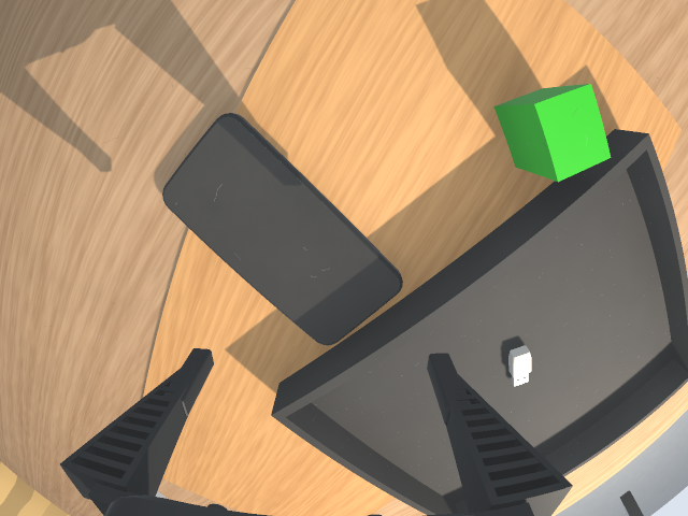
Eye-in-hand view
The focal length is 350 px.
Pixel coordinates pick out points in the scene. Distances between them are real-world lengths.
| the spot at x=343, y=20 / the spot at x=26, y=118 distance | 239 millimeters |
| less depth (the block at pixel x=555, y=131 vs the tray at pixel x=552, y=303) | The block |
| the phone at pixel x=280, y=231–the spot at x=177, y=280 distance | 83 millimeters |
